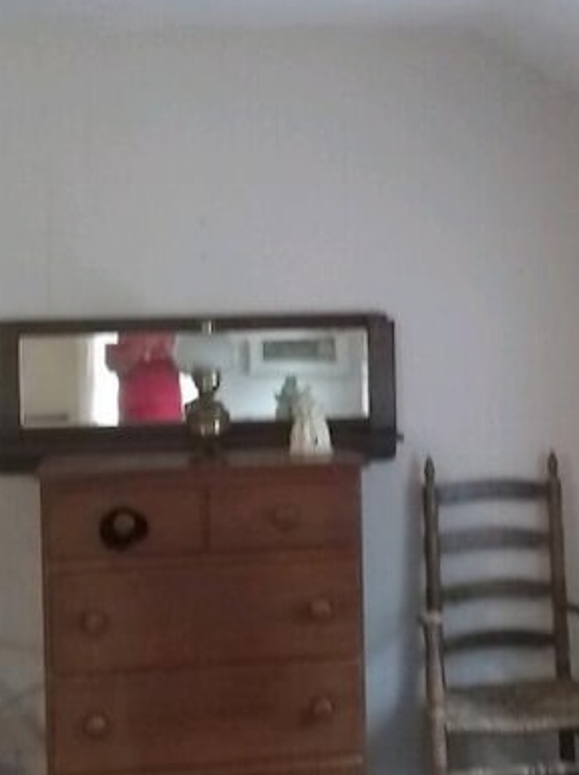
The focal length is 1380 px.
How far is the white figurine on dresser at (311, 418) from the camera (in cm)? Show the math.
Edge pixels: (306, 388), (306, 458)
True span ≈ 16.5 cm
Span in the image = 458 - 388 = 70 px
Depth = focal length · true span / span in the image = 1380 · 16.5 / 70 = 325.3 cm
